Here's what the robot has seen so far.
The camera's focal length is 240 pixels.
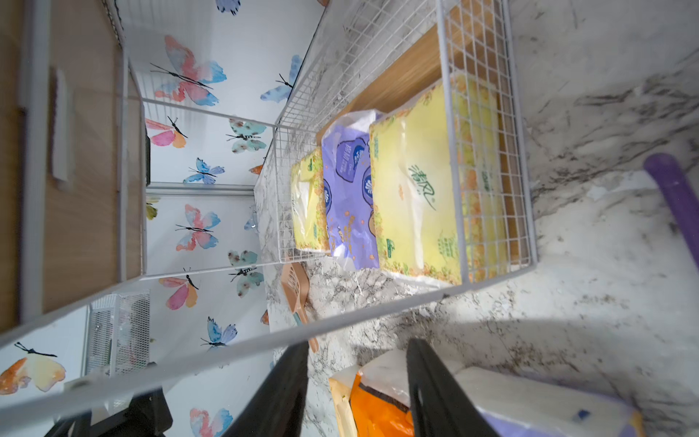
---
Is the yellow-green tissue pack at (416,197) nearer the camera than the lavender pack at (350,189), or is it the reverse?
yellow-green tissue pack
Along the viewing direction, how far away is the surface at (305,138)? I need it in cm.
47.1
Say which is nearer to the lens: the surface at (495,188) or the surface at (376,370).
surface at (495,188)
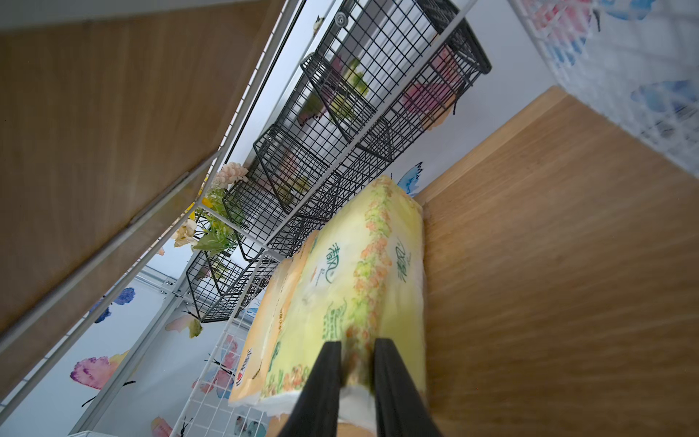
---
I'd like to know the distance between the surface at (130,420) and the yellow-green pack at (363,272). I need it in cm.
75.6
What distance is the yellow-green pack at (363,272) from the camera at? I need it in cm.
11.7
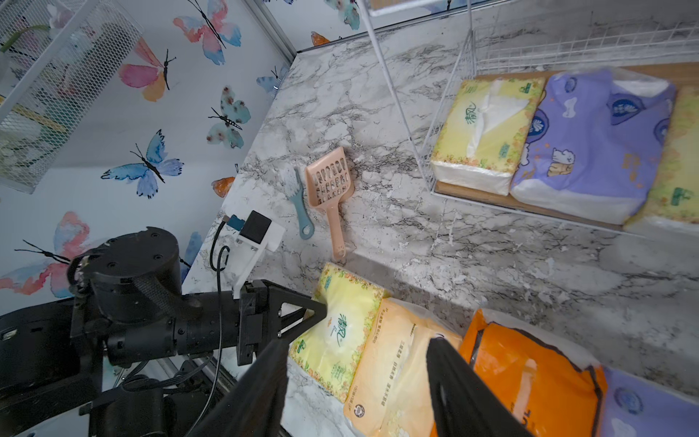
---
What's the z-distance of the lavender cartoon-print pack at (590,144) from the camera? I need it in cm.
23.2
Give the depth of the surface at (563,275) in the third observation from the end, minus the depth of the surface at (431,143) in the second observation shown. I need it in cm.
-25.2
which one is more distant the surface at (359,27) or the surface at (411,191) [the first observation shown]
surface at (359,27)
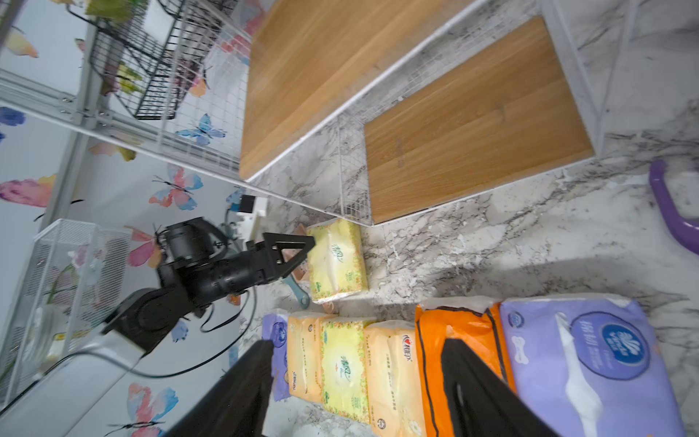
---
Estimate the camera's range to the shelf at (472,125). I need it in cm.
34.1
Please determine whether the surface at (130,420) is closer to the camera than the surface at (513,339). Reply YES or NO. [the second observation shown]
NO
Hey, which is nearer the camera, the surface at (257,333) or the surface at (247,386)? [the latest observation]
surface at (247,386)
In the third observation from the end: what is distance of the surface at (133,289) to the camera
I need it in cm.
64.7
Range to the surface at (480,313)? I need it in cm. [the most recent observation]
24.8
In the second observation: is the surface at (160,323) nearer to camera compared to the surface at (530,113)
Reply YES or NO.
NO
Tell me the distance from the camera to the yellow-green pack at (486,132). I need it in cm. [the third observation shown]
28.0
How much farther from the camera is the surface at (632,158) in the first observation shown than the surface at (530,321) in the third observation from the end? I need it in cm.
3.4
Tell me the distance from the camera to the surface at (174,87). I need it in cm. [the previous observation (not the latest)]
54.1
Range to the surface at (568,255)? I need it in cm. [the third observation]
25.8
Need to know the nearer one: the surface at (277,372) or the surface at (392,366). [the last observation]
surface at (392,366)
